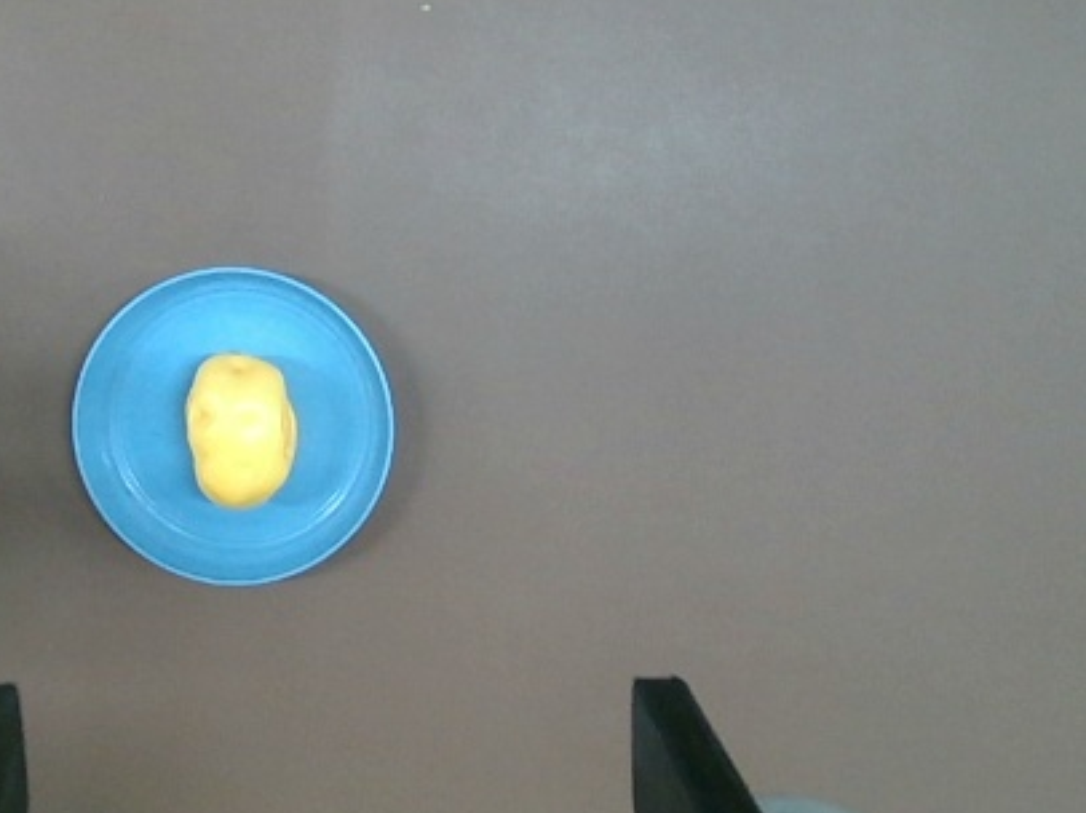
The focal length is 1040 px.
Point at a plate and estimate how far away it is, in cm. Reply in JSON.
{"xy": [196, 316], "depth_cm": 64.7}
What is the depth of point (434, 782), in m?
0.680
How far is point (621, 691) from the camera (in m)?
0.671
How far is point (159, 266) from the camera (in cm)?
65.1
